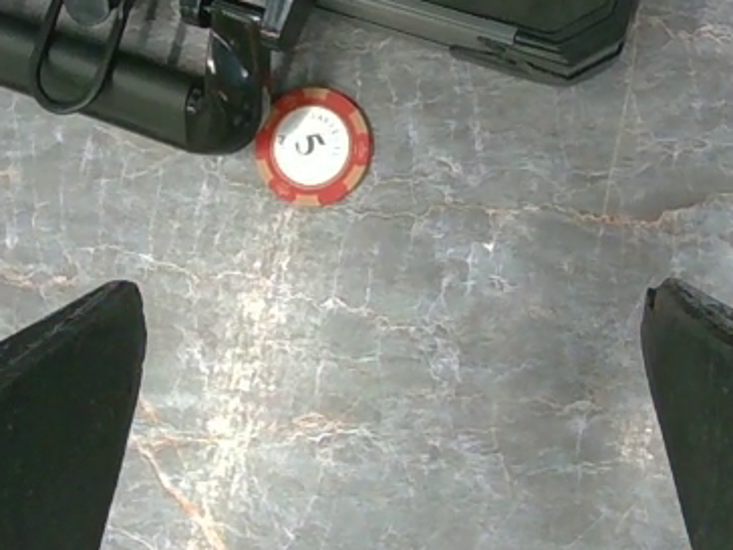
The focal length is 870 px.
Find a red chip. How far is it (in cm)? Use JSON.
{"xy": [313, 140], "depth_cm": 29.1}
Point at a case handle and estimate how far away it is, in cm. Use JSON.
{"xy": [200, 113], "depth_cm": 27.6}
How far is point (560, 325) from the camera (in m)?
0.274
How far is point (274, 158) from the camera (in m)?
0.293
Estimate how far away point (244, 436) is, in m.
0.292
